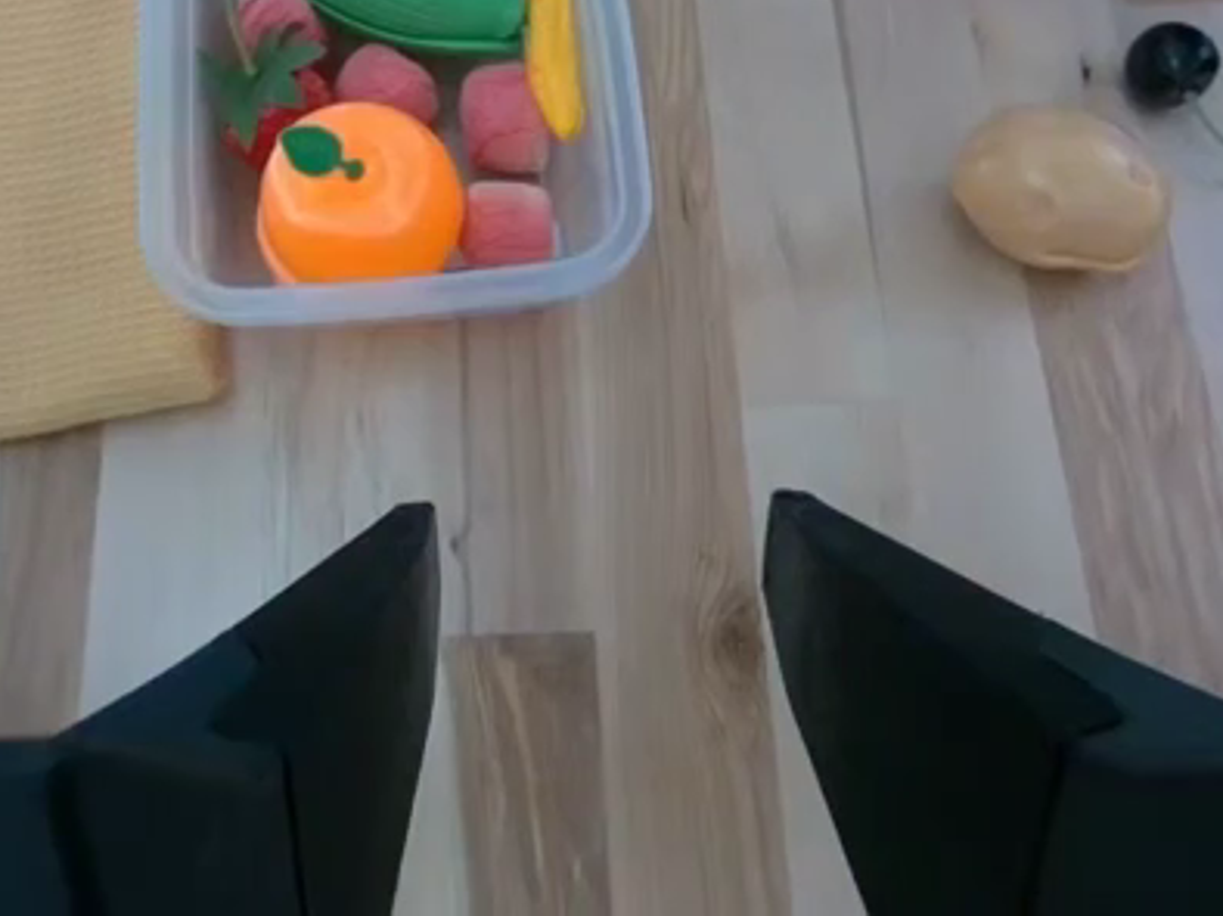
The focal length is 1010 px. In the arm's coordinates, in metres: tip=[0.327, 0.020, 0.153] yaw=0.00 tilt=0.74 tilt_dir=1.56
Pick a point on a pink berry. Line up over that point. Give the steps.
Pink berry: pixel (510, 215)
Going straight down, the gripper lands at: (540, 679)
Offset right in the image ≈ -0.007 m
Offset up in the image ≈ 0.116 m
Image right, in the arm's axes = (cos(yaw), sin(yaw)) = (cos(0.00), sin(0.00)) = (1.000, 0.000)
Image up, in the arm's axes = (-sin(yaw), cos(yaw)) = (0.000, 1.000)
Move = offset right * image right + offset up * image up = -0.007 * (1.000, 0.000) + 0.116 * (0.000, 1.000) = (-0.007, 0.116) m
New position = tip + move = (0.327, 0.020) + (-0.007, 0.116) = (0.320, 0.136) m
Distance to move = sqrt((-0.007)^2 + 0.116^2) = 0.116 m
Already lined up (within 0.02 m)? 0.116 >= 0.02, so no
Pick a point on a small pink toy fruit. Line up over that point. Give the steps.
Small pink toy fruit: pixel (504, 122)
Going straight down, the gripper lands at: (540, 679)
Offset right in the image ≈ -0.009 m
Offset up in the image ≈ 0.145 m
Image right, in the arm's axes = (cos(yaw), sin(yaw)) = (cos(0.00), sin(0.00)) = (1.000, 0.000)
Image up, in the arm's axes = (-sin(yaw), cos(yaw)) = (0.000, 1.000)
Move = offset right * image right + offset up * image up = -0.009 * (1.000, 0.000) + 0.145 * (0.000, 1.000) = (-0.009, 0.145) m
New position = tip + move = (0.327, 0.020) + (-0.009, 0.145) = (0.318, 0.165) m
Distance to move = sqrt((-0.009)^2 + 0.145^2) = 0.145 m
Already lined up (within 0.02 m)? 0.145 >= 0.02, so no
